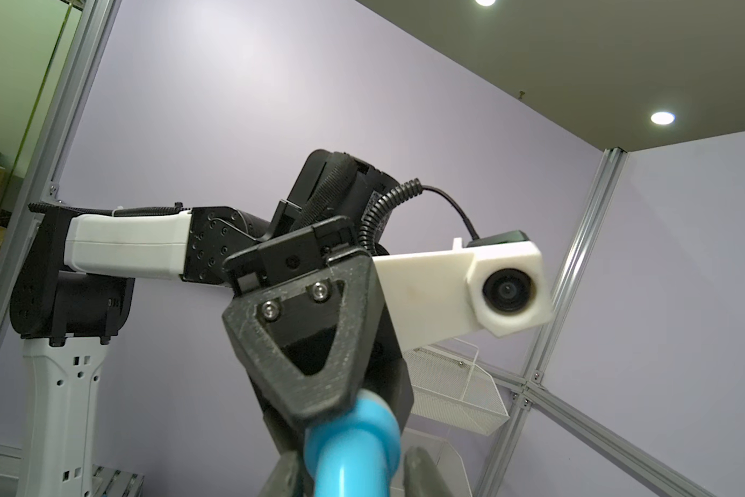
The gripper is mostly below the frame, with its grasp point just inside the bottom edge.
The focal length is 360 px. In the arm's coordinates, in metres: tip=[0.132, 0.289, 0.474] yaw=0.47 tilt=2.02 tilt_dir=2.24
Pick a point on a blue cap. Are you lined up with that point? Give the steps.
Blue cap: at (351, 451)
Where the gripper would land, going straight down: (352, 469)
Error right in the image ≈ -0.005 m
Error up in the image ≈ -0.011 m (measured parallel to the ground, though from here the point appears above the landing spot)
Image right, in the arm's axes = (cos(yaw), sin(yaw)) = (cos(0.47), sin(0.47)) = (0.892, 0.453)
Image up, in the arm's axes = (-sin(yaw), cos(yaw)) = (-0.453, 0.892)
Move = error right × image right + error up × image up = -0.005 × (0.892, 0.453) + (-0.011) × (-0.453, 0.892) = (0.001, -0.012) m
Goal = tip + move = (0.132, 0.289) + (0.001, -0.012) = (0.133, 0.277) m
Distance to move = √(0.001² + (-0.012)²) = 0.012 m
Lined up (within 0.02 m)? 0.012 < 0.02, so yes
